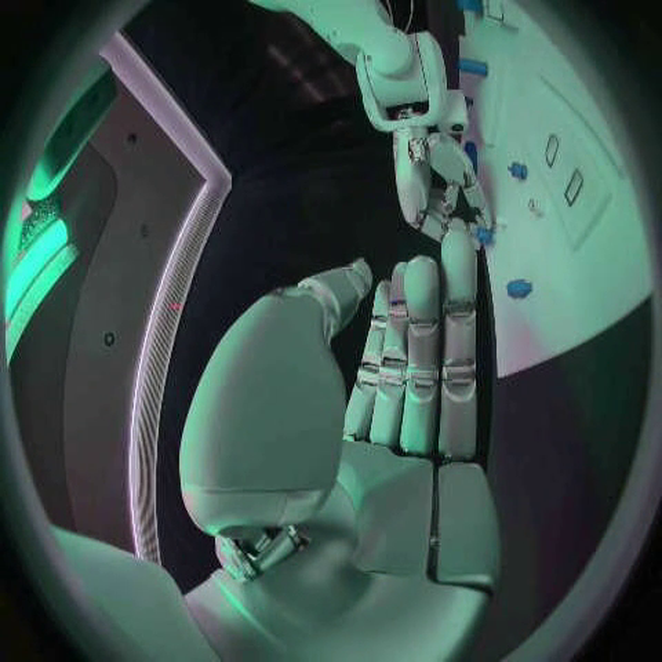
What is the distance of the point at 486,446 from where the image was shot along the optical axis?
0.640 feet
